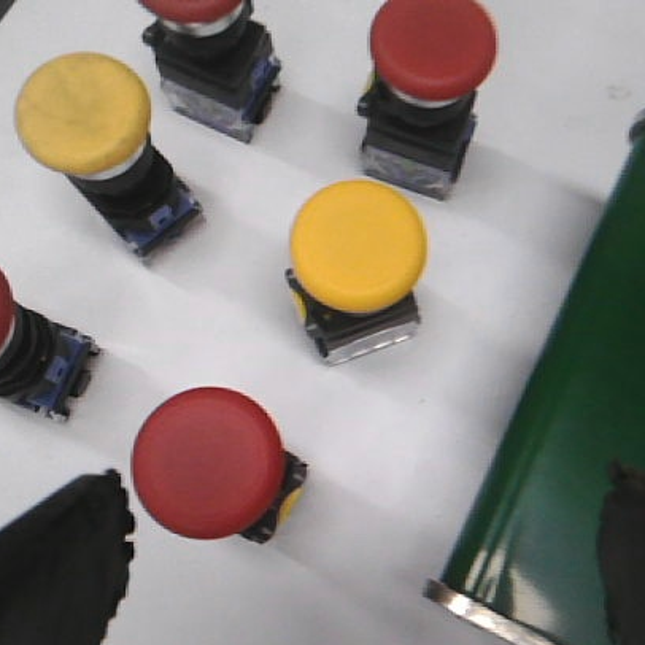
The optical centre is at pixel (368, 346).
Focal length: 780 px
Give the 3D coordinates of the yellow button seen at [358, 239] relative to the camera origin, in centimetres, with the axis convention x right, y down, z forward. (-0.3, -2.9, 21.3)
